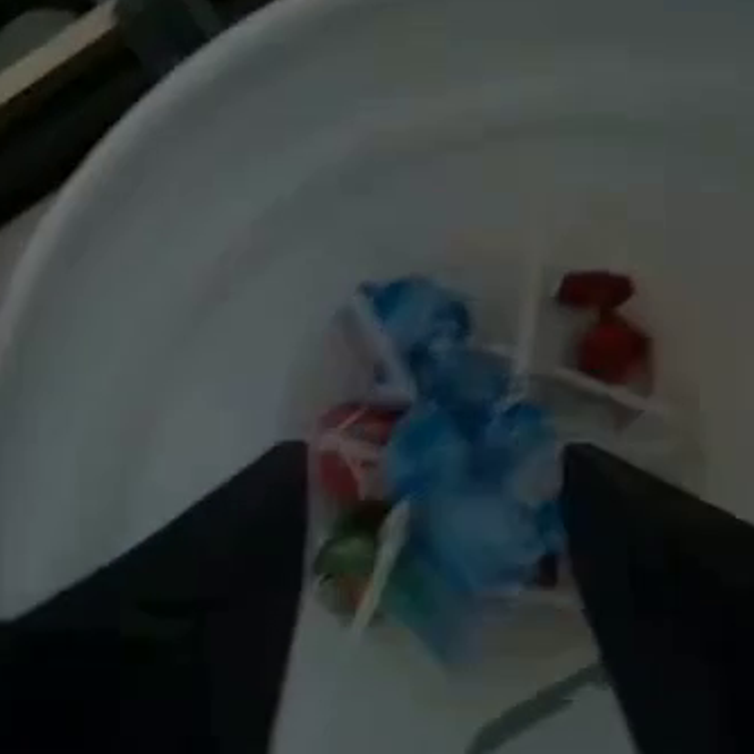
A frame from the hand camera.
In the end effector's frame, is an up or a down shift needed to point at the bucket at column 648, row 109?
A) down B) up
B)
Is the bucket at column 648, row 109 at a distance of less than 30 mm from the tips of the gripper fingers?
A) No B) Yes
A)
